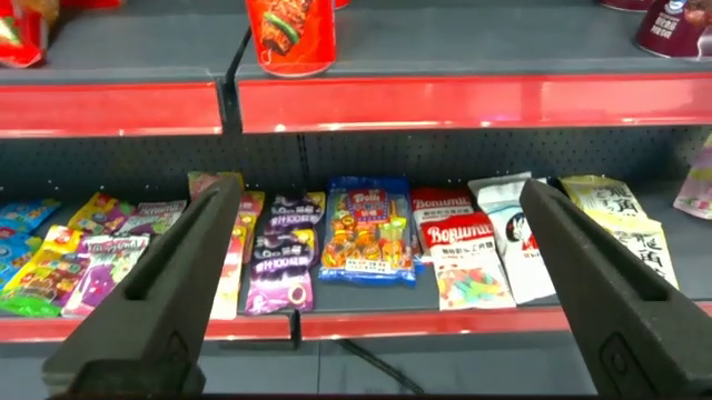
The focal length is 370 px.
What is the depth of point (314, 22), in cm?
26.1
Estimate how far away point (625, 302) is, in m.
0.078
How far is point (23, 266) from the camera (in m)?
0.641
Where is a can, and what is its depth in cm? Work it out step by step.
Pixel: (290, 22)
Endpoints: (253, 38), (334, 38)
Size in the image = 334 − 253 = 81 px
Physical size ≈ 6.1 cm
Distance = focal length × physical size ÷ size in the image = 370 × 6.1 ÷ 81 = 27.9 cm
